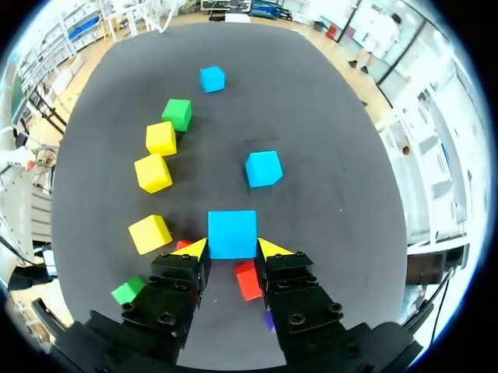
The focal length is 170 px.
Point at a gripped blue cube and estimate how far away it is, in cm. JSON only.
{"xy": [232, 229], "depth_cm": 9.5}
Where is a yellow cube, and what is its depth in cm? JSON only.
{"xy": [149, 232], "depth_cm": 13.1}
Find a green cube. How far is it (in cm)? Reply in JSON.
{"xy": [177, 112], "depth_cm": 17.5}
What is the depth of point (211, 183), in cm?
18.4
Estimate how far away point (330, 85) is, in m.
0.28
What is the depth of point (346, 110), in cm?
26.4
